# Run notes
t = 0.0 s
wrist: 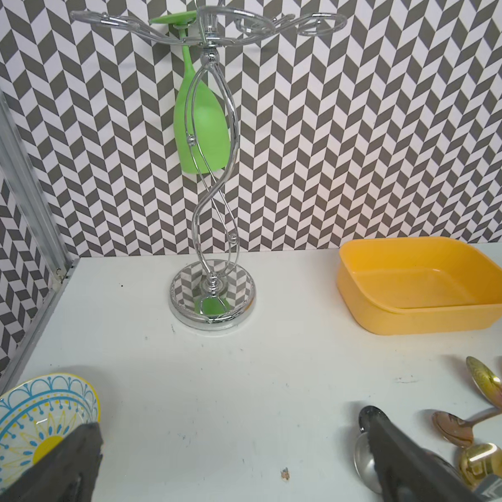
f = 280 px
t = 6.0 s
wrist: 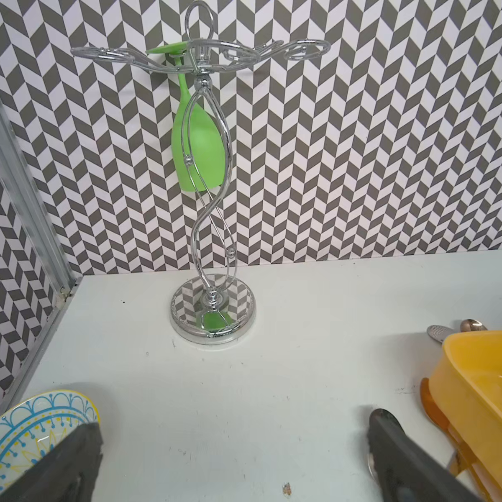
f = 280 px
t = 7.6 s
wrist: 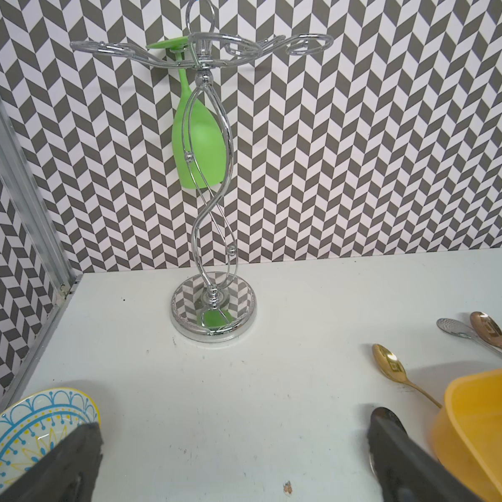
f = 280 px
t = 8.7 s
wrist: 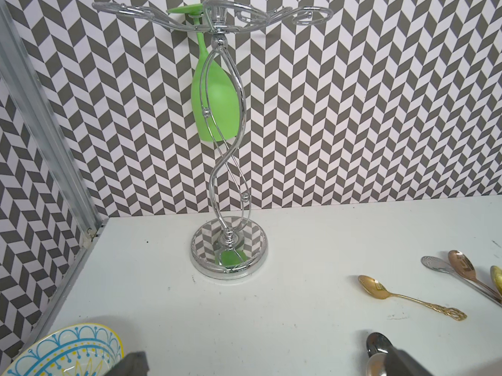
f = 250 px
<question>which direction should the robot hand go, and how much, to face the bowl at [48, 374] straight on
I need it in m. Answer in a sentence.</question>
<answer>Aiming the tool tip at the bowl at [48, 374] without moving forward requires 0.236 m to the left and 0.193 m down.</answer>
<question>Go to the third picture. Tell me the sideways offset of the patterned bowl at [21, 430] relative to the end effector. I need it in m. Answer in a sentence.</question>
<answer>With respect to the gripper tips, the lateral displacement of the patterned bowl at [21, 430] is 0.213 m to the left.</answer>
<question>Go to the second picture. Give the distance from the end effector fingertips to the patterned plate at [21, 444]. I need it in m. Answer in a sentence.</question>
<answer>The separation between the fingertips and the patterned plate at [21, 444] measures 0.322 m.</answer>
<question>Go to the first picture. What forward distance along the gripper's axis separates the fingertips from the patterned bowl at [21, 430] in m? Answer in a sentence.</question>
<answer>The forward distance from the fingertips along the approach axis to the patterned bowl at [21, 430] is 0.133 m.</answer>
